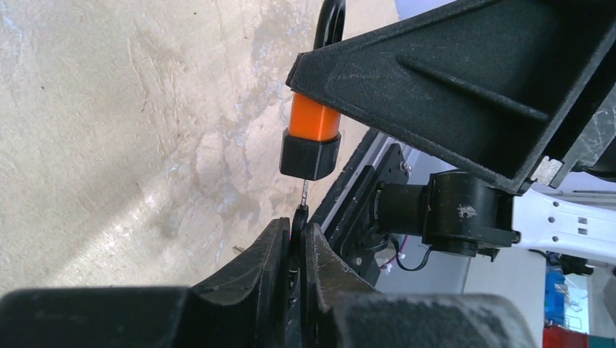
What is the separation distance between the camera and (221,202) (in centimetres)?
22.9

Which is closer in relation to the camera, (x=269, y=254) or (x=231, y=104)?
(x=269, y=254)

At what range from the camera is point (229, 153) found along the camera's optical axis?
0.233 meters

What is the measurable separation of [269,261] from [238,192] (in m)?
0.156

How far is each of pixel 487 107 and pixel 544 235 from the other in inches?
10.76

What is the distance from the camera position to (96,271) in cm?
16.6

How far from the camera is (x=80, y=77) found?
157mm

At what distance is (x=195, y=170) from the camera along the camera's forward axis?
21.1 cm

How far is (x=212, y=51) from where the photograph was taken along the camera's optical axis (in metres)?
0.218

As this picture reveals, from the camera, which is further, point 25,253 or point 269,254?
point 25,253

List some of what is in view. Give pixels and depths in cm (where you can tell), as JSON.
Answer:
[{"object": "padlock", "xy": [311, 138], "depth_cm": 12.0}, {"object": "key", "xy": [305, 193]}]

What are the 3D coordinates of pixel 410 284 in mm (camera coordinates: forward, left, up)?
(513, -160, -178)

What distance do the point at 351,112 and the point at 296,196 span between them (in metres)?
0.195

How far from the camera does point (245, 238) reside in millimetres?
248

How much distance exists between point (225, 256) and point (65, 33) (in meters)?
0.163

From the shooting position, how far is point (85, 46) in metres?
0.158

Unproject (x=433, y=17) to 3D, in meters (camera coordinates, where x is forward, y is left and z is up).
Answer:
(0.098, -0.038, 0.050)

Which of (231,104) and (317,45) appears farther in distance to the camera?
(231,104)
